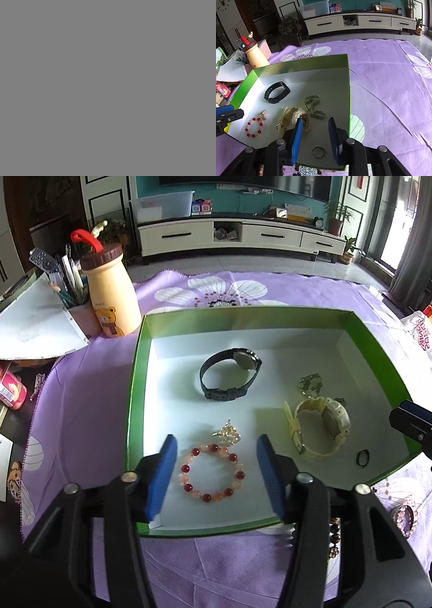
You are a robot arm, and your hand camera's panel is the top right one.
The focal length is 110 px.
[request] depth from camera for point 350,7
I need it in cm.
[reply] 151.1 cm or so.
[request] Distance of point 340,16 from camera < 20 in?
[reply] No
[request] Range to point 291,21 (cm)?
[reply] Looks like 158.1 cm.
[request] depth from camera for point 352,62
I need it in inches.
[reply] Estimated at 12.5 in.
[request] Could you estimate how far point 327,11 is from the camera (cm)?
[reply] Around 140.6 cm.
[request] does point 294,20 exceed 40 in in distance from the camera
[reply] Yes
